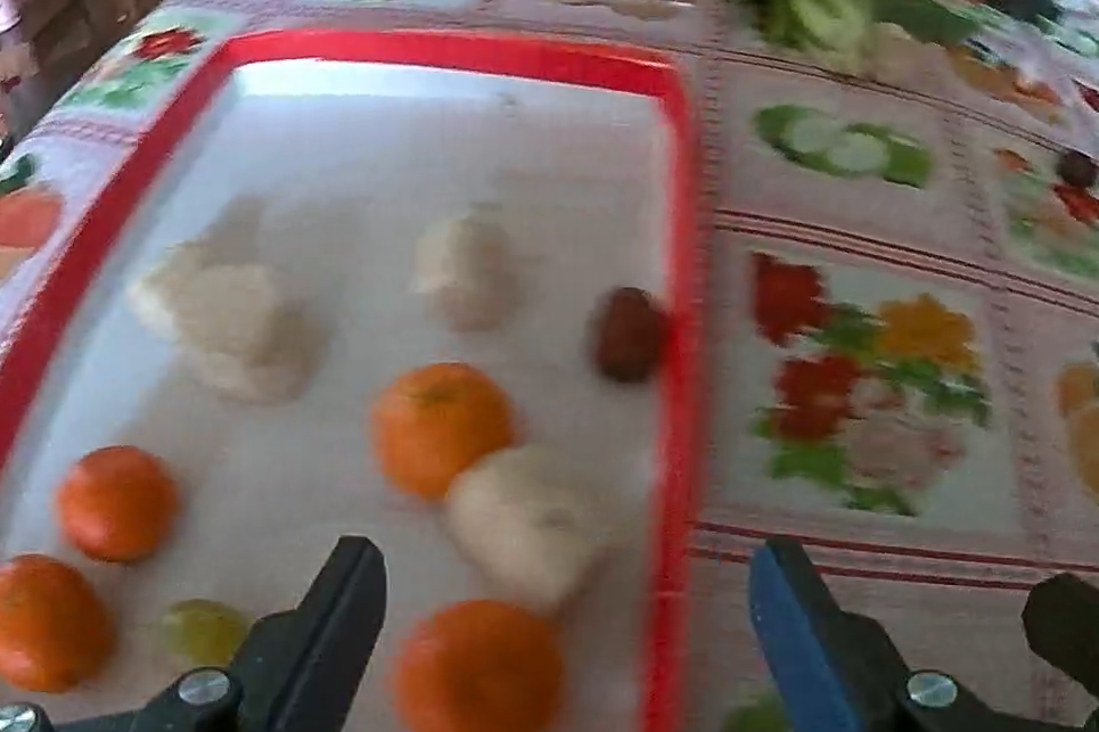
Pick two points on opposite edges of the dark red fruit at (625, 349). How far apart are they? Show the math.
Physical size ≈ 2.9 cm
Edge pixels: (616, 384), (642, 289)
Size in pixels = √((642 − 616)² + (384 − 289)²) = 98 px
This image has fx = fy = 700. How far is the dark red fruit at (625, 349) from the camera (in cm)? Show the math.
Depth = focal length × physical size / size in pixels = 700 × 2.9 / 98 = 20.7 cm
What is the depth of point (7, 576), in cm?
12.8
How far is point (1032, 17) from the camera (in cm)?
39.9
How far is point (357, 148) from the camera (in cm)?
26.0
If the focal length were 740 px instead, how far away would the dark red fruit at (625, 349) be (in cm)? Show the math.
Depth = focal length × physical size / size in pixels = 740 × 2.9 / 98 = 21.9 cm
